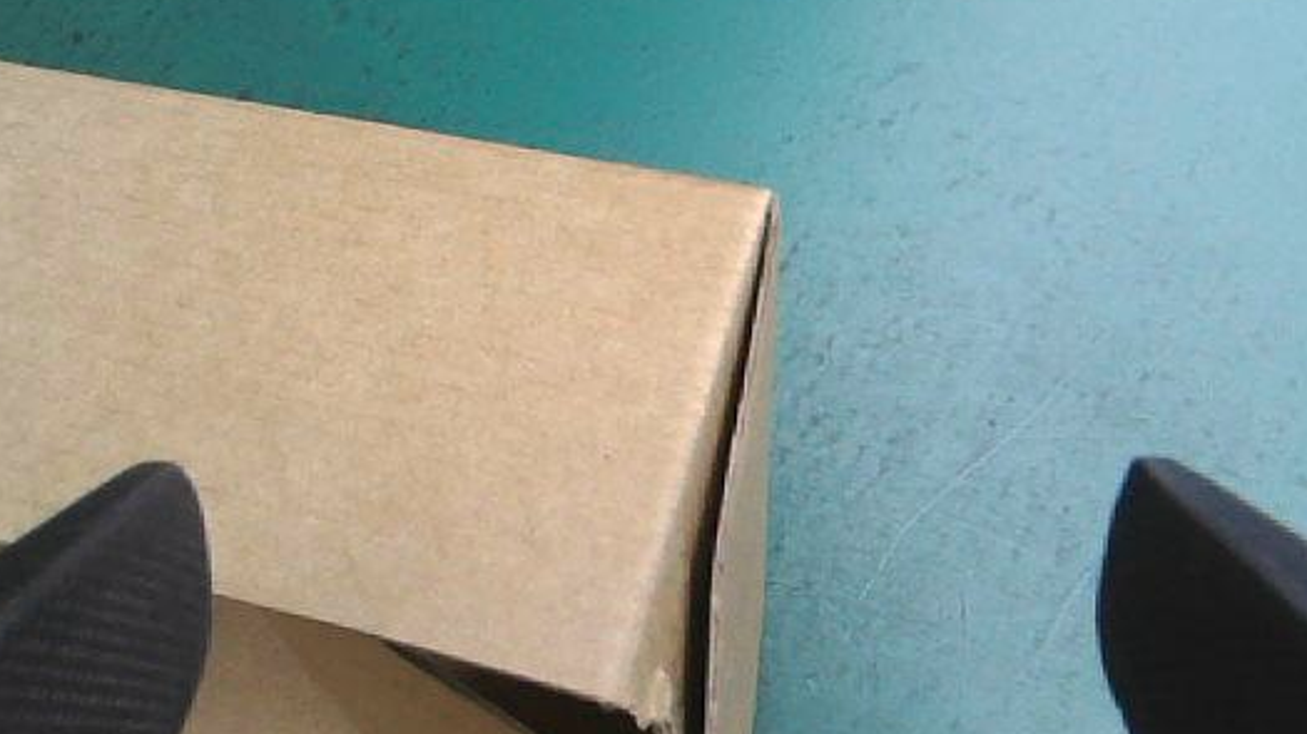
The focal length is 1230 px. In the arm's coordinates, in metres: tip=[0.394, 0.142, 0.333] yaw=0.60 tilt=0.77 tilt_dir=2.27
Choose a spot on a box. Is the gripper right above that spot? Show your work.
Box: at (339, 332)
Spot straight below the gripper: (670, 594)
Error right in the picture ≈ -0.051 m
Error up in the picture ≈ 0.040 m
Picture right, in the arm's axes = (cos(yaw), sin(yaw)) = (cos(0.60), sin(0.60)) = (0.825, 0.565)
Picture up, in the arm's axes = (-sin(yaw), cos(yaw)) = (-0.565, 0.825)
Move = error right * picture right + error up * picture up = -0.051 * (0.825, 0.565) + 0.040 * (-0.565, 0.825) = (-0.065, 0.004) m
Target = tip + move = (0.394, 0.142) + (-0.065, 0.004) = (0.329, 0.146) m
Length of the move = sqrt((-0.065)^2 + 0.004^2) = 0.065 m
Lined up (within 0.02 m)? 0.065 >= 0.02, so no
